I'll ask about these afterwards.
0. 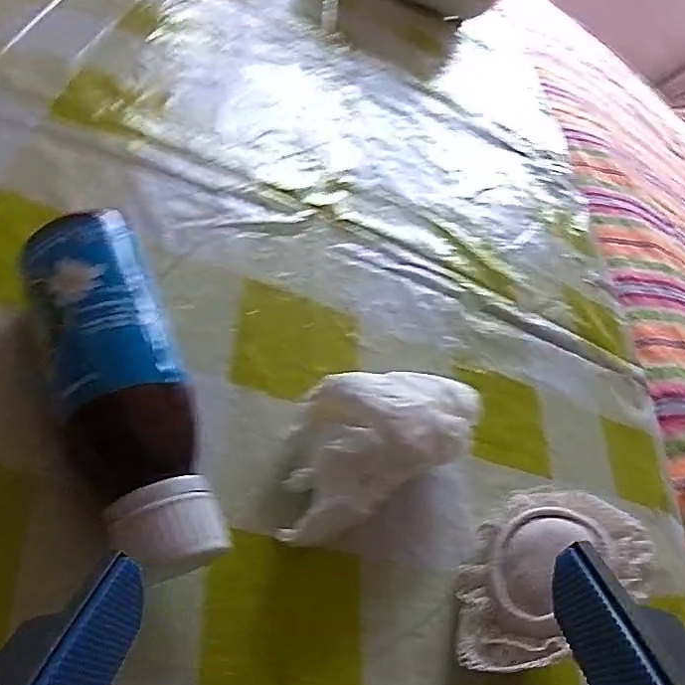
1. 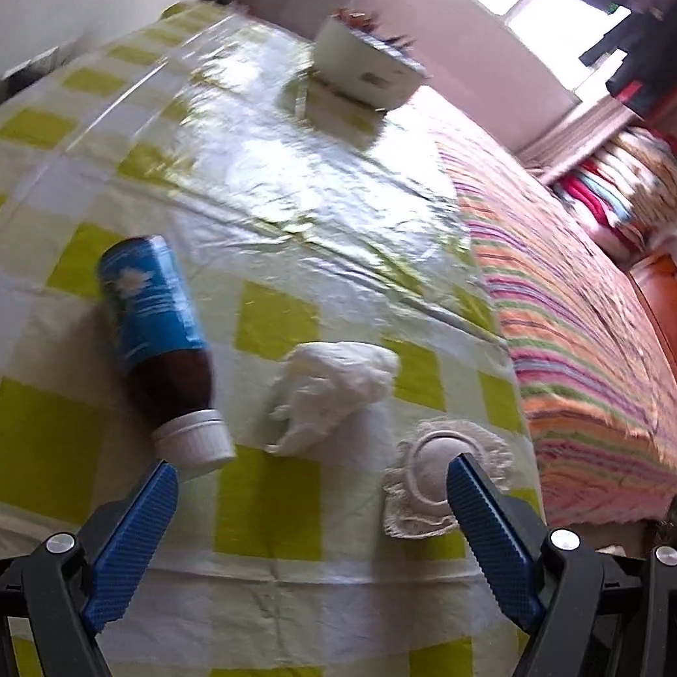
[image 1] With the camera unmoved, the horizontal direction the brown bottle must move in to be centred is right.
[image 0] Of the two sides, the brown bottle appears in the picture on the left.
